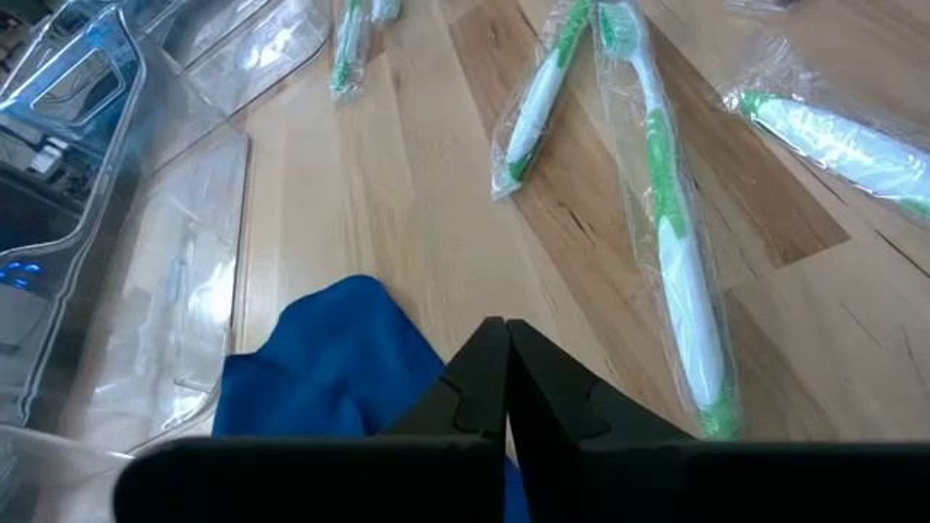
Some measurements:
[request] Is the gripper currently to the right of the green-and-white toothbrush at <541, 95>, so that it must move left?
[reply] Nope.
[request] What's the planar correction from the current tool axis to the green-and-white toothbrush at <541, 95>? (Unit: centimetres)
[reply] 2.3 to the right, 5.5 up
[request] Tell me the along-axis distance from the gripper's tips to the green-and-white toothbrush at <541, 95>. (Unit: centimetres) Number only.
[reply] 13.2
